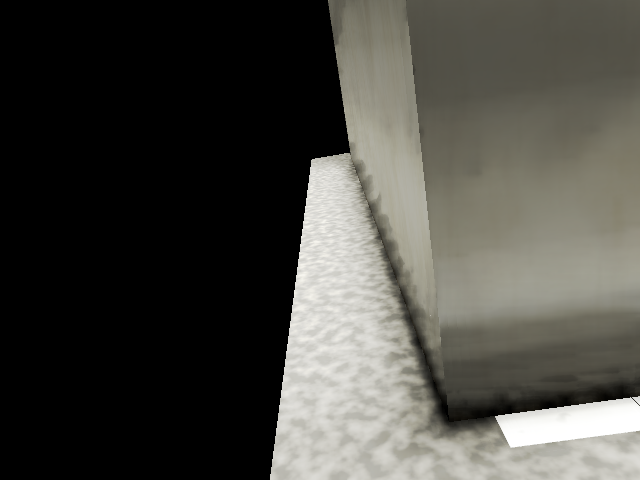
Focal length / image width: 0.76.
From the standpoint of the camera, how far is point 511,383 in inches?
41.83

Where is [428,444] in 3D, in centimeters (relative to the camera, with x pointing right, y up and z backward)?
(23.1, -43.6, -104.2)

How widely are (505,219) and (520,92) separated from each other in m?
0.24

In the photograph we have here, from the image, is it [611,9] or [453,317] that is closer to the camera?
[611,9]

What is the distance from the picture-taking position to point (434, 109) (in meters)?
0.88

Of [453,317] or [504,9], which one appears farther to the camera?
[453,317]

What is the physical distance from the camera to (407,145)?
106.4 centimetres

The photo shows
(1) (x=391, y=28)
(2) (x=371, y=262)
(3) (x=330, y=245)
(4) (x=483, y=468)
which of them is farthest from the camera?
(3) (x=330, y=245)

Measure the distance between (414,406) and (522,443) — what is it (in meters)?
0.25

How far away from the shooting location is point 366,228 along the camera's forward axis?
2551 millimetres

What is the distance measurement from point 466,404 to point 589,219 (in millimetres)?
469

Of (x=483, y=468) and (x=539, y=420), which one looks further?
(x=539, y=420)

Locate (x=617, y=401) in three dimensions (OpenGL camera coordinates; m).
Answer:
(0.650, -0.353, -1.068)

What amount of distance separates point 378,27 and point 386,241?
3.260 ft

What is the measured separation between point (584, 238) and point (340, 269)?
1199mm

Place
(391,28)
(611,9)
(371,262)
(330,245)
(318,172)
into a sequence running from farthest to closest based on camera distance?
1. (318,172)
2. (330,245)
3. (371,262)
4. (391,28)
5. (611,9)

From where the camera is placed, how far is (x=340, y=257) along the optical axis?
220.7cm

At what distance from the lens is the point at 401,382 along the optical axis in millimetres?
1262

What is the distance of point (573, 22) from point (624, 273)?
0.50m

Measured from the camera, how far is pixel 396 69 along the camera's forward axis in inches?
41.29

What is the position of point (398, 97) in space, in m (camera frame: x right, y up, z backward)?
(0.174, 0.316, -1.084)

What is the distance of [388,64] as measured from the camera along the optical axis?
1.16 meters

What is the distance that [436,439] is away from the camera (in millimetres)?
1052
